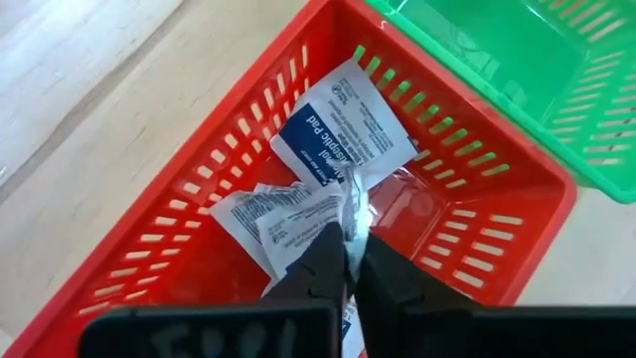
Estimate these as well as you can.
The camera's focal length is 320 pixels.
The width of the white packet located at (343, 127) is 49 mm.
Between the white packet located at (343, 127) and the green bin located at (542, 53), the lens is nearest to the white packet.
